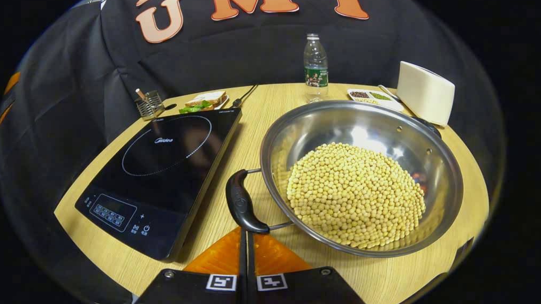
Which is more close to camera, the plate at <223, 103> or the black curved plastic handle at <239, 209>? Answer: The black curved plastic handle
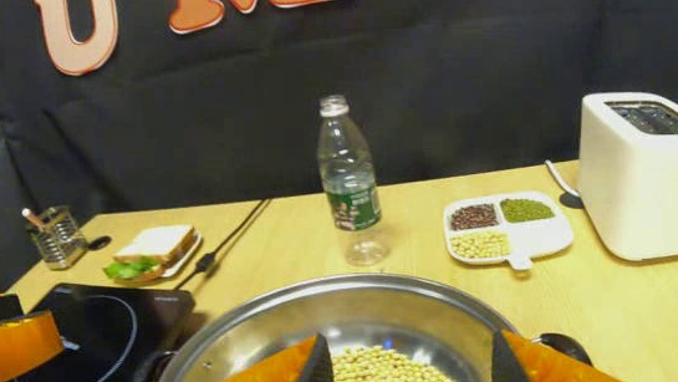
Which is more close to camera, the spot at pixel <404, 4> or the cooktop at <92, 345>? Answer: The cooktop at <92, 345>
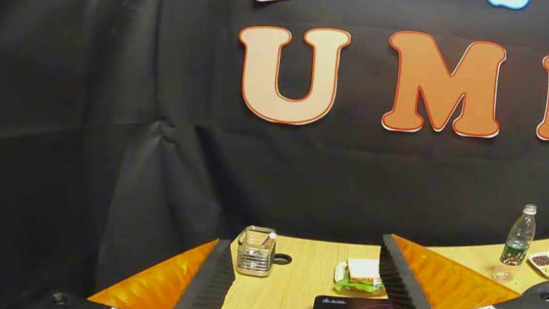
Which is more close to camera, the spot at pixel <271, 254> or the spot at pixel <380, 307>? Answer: The spot at pixel <380, 307>
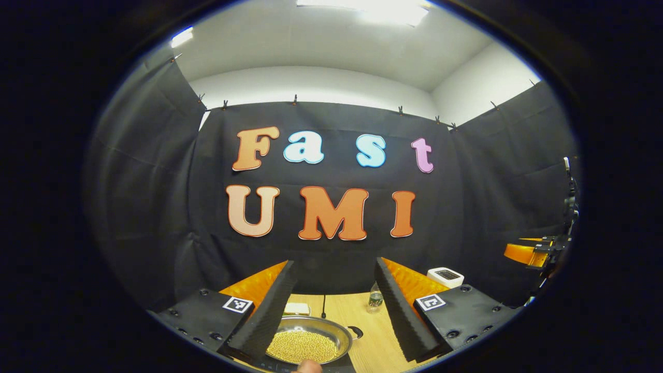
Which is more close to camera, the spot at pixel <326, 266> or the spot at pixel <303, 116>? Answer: The spot at pixel <326, 266>
